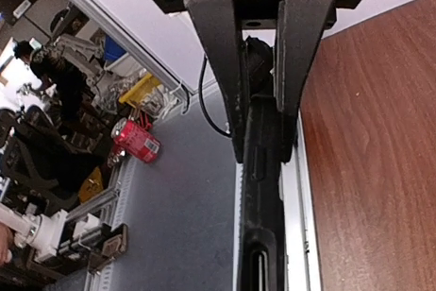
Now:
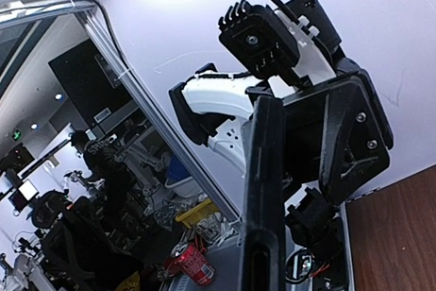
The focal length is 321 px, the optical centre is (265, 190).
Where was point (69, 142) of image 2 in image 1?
[14, 57]
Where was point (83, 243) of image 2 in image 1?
[40, 152]
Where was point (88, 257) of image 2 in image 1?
[48, 165]
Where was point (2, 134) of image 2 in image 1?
out of view
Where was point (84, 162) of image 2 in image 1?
[32, 73]
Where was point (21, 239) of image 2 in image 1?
out of view
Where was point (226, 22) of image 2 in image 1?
moved
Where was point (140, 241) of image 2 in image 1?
[102, 138]
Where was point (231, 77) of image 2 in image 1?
out of view
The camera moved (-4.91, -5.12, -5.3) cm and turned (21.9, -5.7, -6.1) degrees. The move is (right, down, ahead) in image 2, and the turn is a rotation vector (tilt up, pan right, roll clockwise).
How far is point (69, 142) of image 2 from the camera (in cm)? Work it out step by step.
In image 1: (14, 57)
Lens distortion: too large to triangulate
Depth by eye ≈ 333.6 cm
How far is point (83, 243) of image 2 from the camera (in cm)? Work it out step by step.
In image 1: (40, 152)
Lens distortion: too large to triangulate
Depth by eye ≈ 174.0 cm
